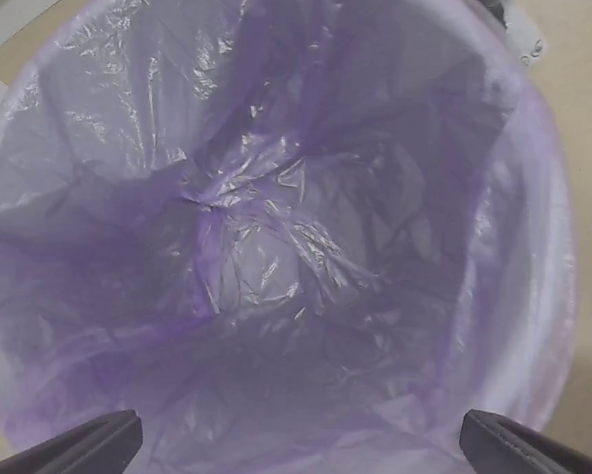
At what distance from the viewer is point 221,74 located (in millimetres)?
187

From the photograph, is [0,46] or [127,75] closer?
[127,75]

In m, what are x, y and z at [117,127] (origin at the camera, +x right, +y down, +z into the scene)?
(-0.096, -0.060, 0.175)

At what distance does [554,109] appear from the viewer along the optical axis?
1.167ft

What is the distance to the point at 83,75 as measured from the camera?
0.505 feet

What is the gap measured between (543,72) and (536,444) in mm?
473

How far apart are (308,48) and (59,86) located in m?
0.13

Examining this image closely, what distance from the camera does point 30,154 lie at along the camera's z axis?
147 millimetres

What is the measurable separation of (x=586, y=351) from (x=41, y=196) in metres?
0.48

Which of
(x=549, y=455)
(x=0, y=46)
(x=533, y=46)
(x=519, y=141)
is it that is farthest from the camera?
(x=0, y=46)

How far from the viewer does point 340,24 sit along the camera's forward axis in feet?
0.52

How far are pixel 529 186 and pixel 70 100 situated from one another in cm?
20.6

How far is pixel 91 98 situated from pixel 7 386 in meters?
0.14

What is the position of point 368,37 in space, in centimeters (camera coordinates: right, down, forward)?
(3.4, -9.6, 15.5)

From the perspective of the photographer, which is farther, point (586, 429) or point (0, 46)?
point (0, 46)

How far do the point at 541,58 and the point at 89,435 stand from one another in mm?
549

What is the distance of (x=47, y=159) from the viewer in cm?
15.5

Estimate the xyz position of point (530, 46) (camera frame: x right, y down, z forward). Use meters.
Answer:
(0.264, -0.217, 0.327)

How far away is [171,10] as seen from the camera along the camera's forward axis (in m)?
0.15

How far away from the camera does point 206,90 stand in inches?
7.48

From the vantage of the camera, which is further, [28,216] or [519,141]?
[28,216]

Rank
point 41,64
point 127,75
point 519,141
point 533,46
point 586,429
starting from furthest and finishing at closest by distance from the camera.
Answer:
point 533,46
point 586,429
point 127,75
point 41,64
point 519,141

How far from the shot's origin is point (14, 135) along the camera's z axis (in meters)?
0.14
